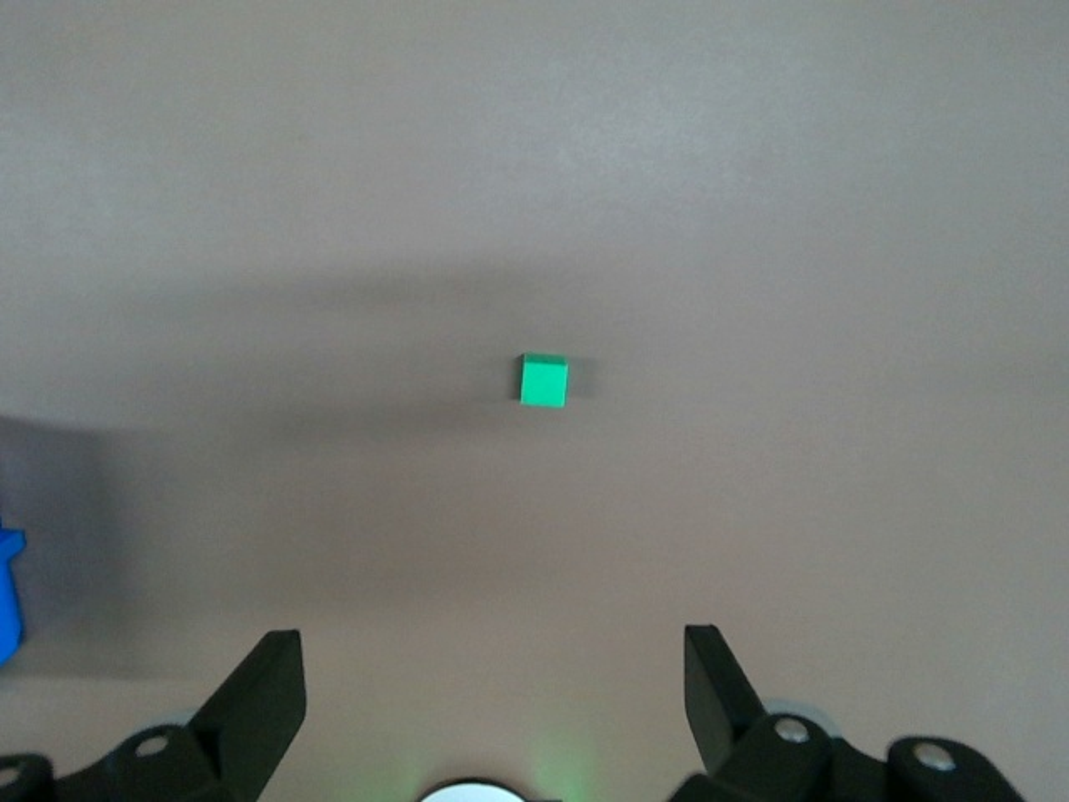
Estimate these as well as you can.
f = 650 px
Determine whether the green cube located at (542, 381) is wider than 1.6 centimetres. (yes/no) Yes.
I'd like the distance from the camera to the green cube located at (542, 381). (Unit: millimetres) The camera is 517 millimetres from the green cube located at (542, 381).
